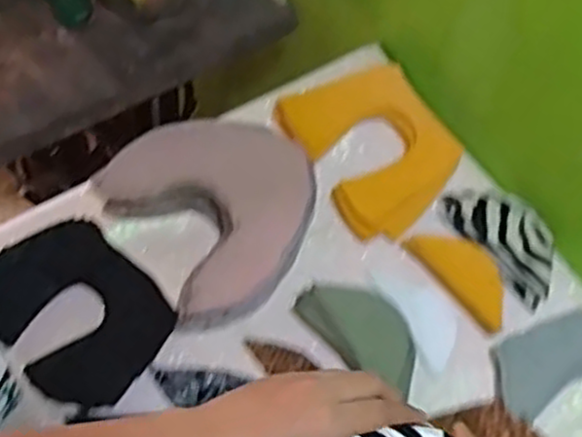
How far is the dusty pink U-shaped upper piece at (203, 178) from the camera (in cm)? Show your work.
Opposite edges: (156, 128), (264, 303)
Actual size ≈ 18.6 cm
Size in pixels = √((264 − 156)² + (303 − 128)²) = 206 px
Focal length ≈ 740 px
Depth = focal length × actual size ÷ size in pixels = 740 × 18.6 ÷ 206 = 66.8 cm
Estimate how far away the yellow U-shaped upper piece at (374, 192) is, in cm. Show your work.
Opposite edges: (312, 87), (409, 227)
Actual size ≈ 16.2 cm
Size in pixels = √((409 − 312)² + (227 − 87)²) = 170 px
Depth = focal length × actual size ÷ size in pixels = 740 × 16.2 ÷ 170 = 70.5 cm
